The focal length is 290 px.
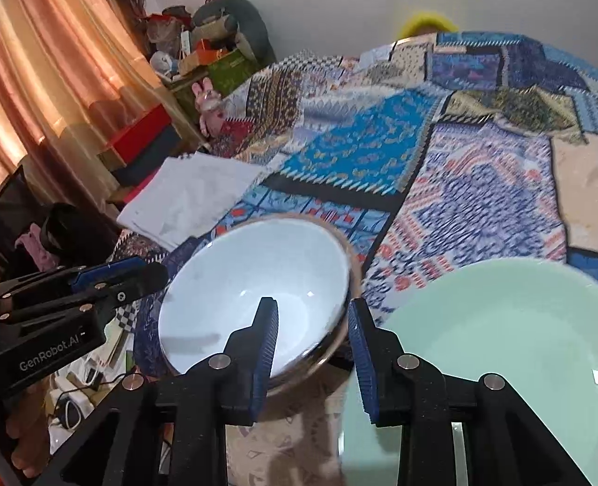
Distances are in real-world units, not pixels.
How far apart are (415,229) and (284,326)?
142 millimetres

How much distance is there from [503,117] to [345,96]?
12.88 inches

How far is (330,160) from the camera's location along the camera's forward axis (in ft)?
1.191

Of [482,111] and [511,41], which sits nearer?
[482,111]

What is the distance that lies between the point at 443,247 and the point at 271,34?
1716 mm

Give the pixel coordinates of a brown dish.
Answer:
(341,327)

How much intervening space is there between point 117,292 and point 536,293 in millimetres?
243

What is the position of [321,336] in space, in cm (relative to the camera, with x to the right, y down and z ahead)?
(1.1, 4.9, 14.5)

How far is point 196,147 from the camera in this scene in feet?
3.377

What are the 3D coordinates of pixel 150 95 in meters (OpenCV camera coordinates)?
(-0.862, -0.838, 1.342)

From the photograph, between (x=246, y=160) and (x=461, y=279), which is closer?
(x=461, y=279)

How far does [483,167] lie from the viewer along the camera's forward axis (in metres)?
0.242

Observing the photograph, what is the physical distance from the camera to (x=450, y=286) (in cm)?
15.8

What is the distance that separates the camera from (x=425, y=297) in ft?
0.523

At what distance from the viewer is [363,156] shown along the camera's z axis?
350 mm

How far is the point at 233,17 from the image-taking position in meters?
1.208

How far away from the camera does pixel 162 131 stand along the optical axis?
92.3cm

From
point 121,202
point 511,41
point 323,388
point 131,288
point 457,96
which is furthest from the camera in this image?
point 121,202
